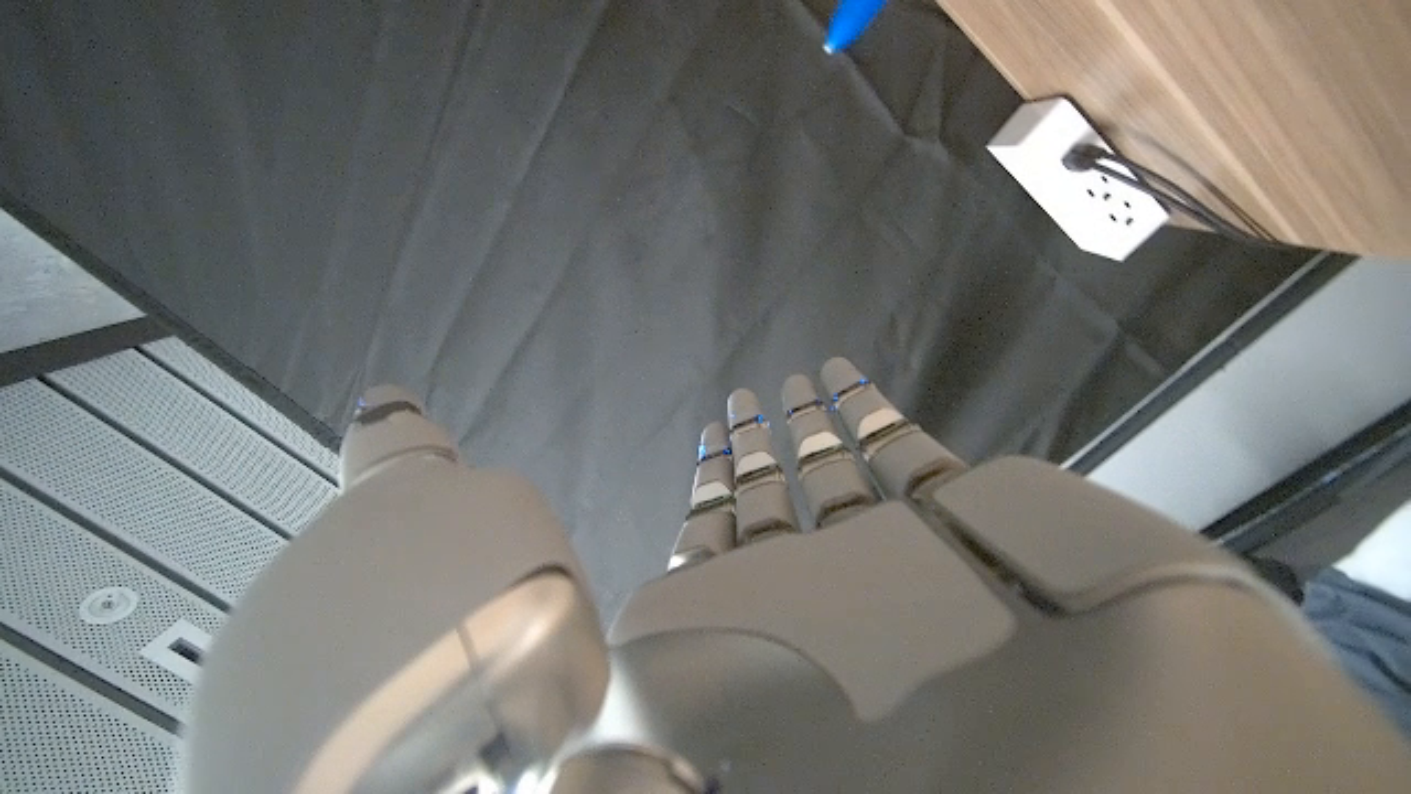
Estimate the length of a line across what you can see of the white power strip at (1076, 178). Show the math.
Real size ≈ 15.2 cm
Edge pixels: (1017, 111), (1137, 247)
Apparent size = √((1137 - 1017)² + (247 - 111)²) = 181 px
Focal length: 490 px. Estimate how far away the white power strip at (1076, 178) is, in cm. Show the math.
Distance from the camera = focal length · real size / apparent size = 490 · 15.2 / 181 = 41.1 cm
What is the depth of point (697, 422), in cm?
62.3
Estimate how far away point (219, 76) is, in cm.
56.0
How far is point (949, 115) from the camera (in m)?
0.463
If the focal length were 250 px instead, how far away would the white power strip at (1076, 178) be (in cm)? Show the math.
Distance from the camera = focal length · real size / apparent size = 250 · 15.2 / 181 = 21.0 cm
